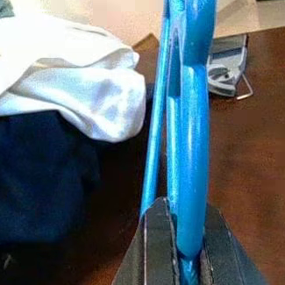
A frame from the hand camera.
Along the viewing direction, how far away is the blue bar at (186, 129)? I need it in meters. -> 0.072 m.
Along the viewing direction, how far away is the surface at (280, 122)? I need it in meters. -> 0.334 m.
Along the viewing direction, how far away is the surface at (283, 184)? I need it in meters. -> 0.267 m.
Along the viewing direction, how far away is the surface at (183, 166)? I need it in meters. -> 0.073 m.
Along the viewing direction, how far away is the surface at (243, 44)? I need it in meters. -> 0.452 m.
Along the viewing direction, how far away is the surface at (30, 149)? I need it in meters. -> 0.229 m.
